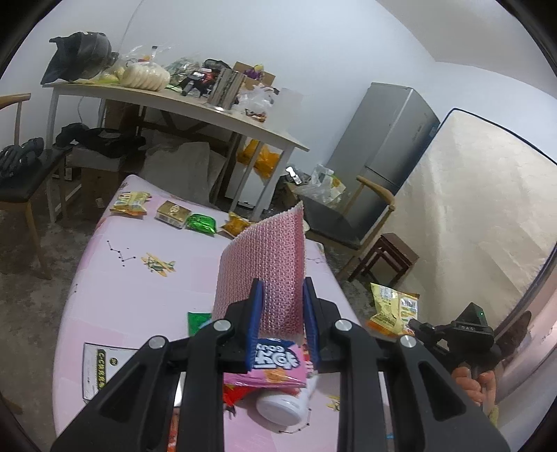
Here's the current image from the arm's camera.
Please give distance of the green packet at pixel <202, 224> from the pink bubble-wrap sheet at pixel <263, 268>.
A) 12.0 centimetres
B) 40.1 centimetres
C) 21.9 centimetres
B

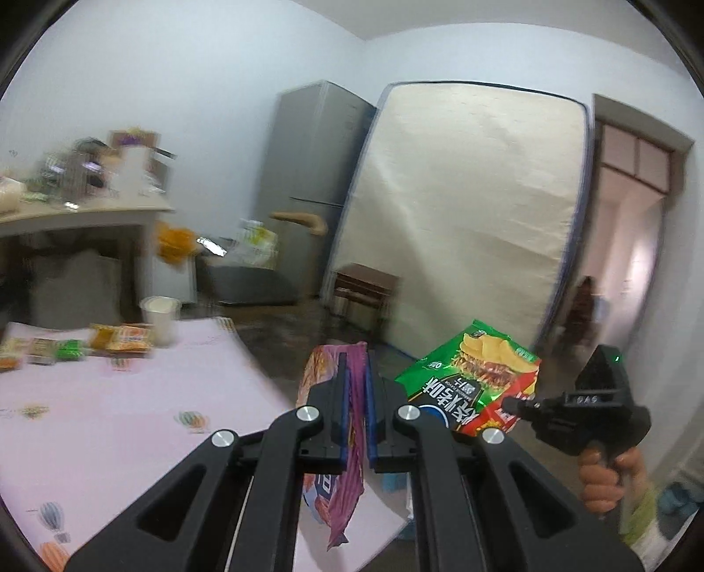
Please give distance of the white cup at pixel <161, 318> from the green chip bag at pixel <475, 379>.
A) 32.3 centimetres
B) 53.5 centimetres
B

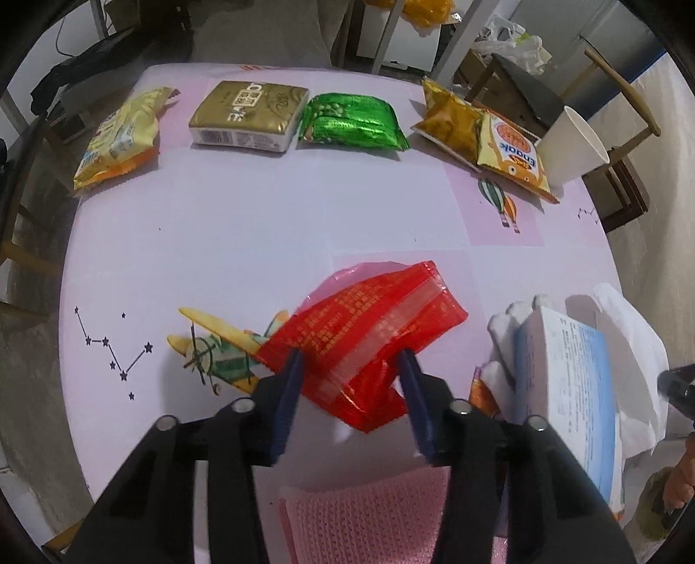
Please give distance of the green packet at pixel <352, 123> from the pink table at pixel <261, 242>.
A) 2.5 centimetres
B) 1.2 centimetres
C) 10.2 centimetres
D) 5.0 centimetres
C

